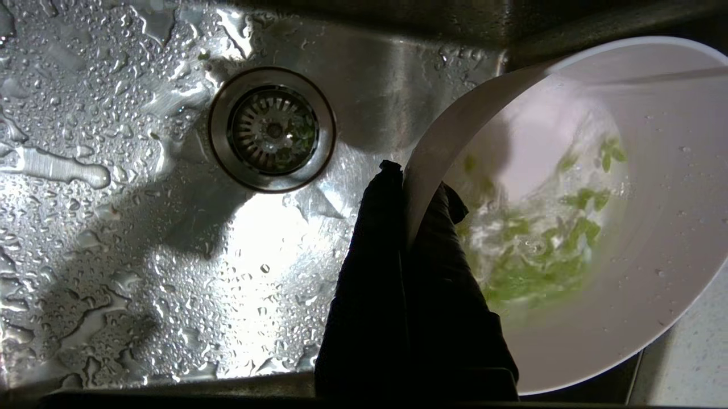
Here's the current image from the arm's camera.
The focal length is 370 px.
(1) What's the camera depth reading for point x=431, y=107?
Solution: That's 39.3 cm.
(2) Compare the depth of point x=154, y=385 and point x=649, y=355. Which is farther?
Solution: Point x=154, y=385 is deeper.
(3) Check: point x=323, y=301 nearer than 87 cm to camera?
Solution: yep
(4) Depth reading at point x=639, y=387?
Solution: It's about 28.3 cm away.
